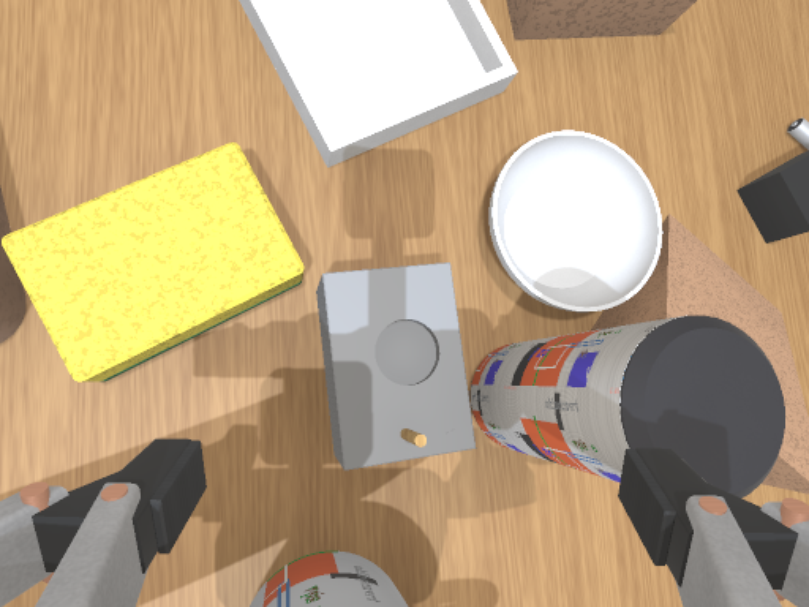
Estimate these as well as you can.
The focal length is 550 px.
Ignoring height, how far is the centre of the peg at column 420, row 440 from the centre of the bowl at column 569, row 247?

5.3 inches

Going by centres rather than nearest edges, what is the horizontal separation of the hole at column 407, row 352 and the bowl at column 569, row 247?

4.4 inches

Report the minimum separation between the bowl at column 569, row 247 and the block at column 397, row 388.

1.3 inches

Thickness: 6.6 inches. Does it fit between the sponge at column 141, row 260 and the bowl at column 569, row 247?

Nope

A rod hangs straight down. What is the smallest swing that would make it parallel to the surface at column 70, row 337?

90°

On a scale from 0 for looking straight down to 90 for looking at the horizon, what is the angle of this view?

15°

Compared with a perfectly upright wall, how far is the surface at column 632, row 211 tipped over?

31°

